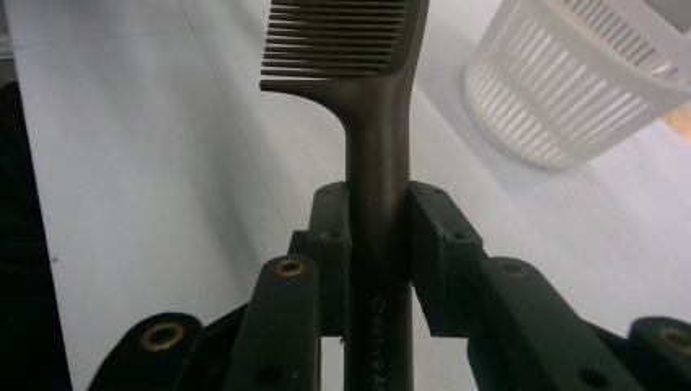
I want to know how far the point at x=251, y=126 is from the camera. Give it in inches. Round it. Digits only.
9
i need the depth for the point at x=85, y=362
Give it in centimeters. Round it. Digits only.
15
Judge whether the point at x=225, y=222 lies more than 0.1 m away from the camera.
Yes
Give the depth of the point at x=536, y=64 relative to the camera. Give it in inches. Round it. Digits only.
9
